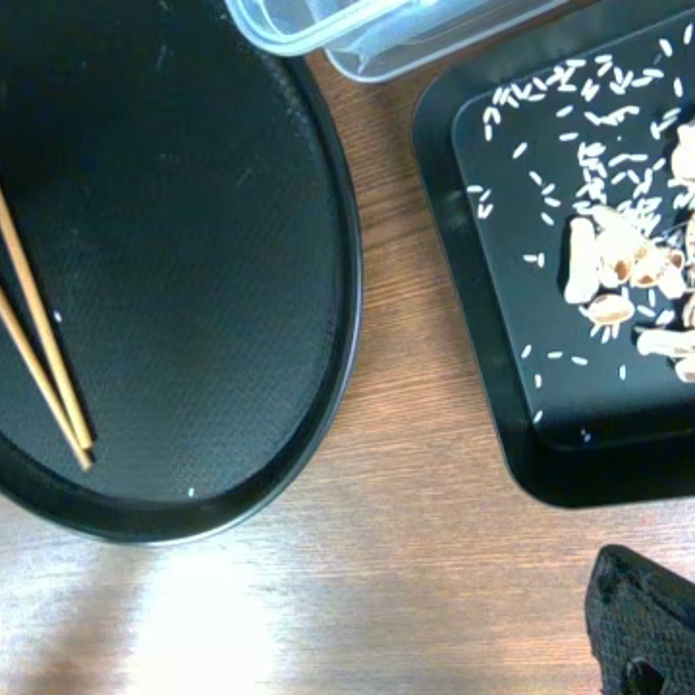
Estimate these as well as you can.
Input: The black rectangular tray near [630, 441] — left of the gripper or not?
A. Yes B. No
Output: B.
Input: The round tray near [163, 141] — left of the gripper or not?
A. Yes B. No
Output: A.
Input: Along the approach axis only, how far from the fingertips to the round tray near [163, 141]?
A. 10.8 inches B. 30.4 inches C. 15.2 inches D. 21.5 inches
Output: A.
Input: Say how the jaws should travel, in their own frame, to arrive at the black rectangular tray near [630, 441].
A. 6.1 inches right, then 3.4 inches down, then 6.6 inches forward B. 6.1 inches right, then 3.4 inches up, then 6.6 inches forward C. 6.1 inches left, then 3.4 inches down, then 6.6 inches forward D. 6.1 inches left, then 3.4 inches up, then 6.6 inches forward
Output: A.
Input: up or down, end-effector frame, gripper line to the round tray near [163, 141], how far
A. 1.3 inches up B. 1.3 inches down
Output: A.
